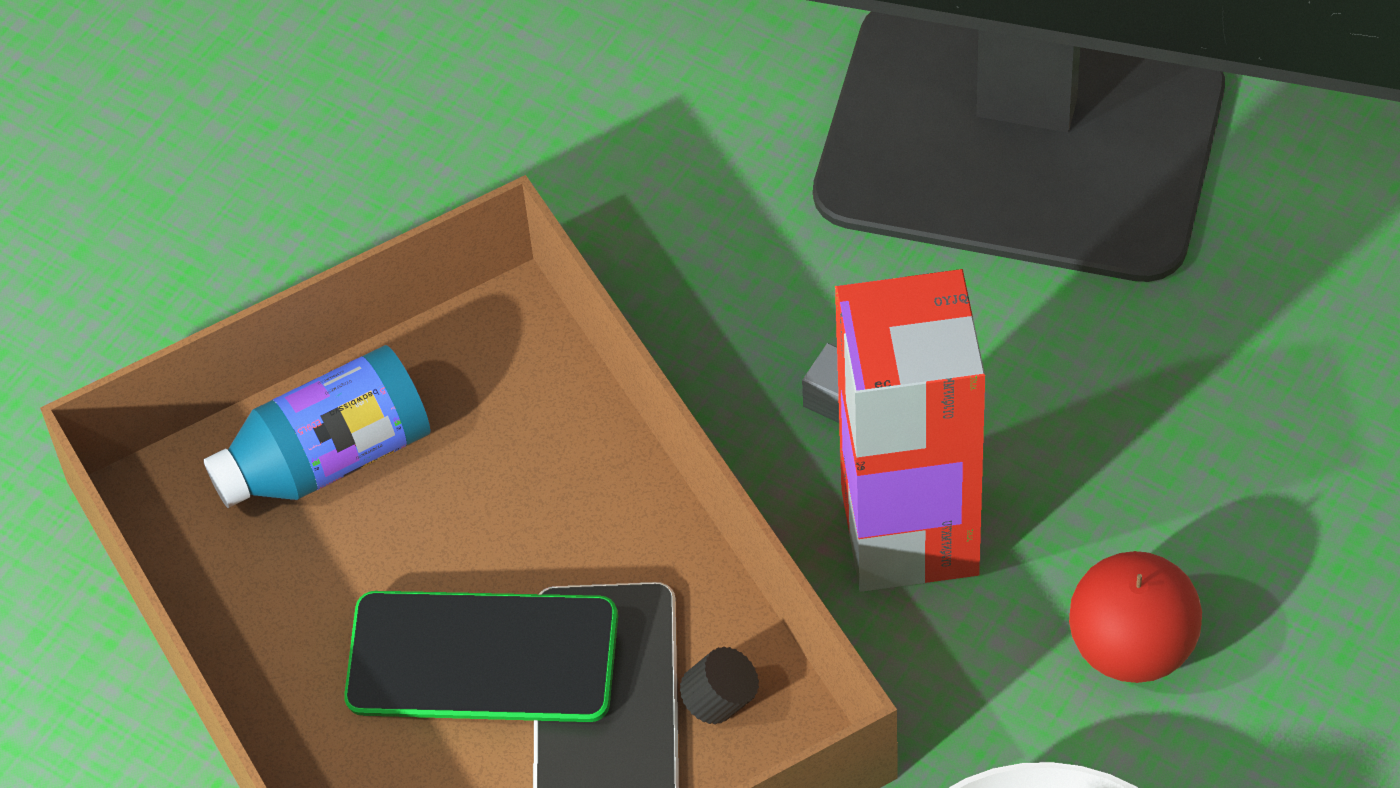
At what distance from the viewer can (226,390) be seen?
2041mm

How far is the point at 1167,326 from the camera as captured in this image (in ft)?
6.746

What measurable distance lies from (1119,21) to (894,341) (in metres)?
0.295

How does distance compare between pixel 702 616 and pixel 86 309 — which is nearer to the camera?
pixel 702 616

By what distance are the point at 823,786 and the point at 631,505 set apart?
0.726 ft

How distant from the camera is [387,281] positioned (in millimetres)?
2043

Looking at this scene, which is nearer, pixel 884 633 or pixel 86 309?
pixel 884 633

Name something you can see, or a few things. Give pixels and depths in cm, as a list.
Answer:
- monitor (1068, 117): 211.2 cm
- cap (719, 685): 189.8 cm

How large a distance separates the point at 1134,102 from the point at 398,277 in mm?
447

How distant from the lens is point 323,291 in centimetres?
201.9

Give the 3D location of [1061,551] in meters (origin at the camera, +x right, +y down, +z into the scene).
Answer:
(0.197, 0.086, 1.977)

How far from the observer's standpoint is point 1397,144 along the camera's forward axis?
83.44 inches

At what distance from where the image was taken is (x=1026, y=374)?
204.3cm

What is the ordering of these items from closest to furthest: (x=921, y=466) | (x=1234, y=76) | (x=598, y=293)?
(x=921, y=466)
(x=598, y=293)
(x=1234, y=76)

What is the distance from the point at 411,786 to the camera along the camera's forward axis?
6.277ft

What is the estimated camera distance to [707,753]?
1.916m

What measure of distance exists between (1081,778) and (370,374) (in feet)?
1.480

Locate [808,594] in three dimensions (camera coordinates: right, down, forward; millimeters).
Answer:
(56, 104, 1883)
